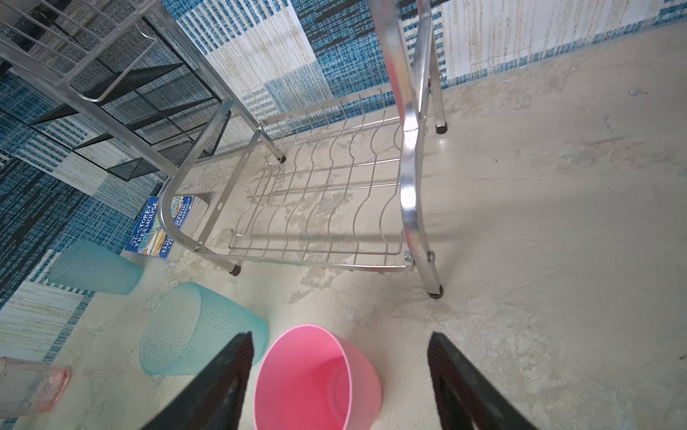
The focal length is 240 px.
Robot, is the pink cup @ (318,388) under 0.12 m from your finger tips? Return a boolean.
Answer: False
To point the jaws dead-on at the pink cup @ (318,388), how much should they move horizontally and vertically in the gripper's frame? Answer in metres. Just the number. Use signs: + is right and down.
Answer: (-0.019, 0.172)
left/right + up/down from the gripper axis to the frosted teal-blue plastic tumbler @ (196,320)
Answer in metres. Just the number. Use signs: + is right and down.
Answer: (-0.130, 0.096)
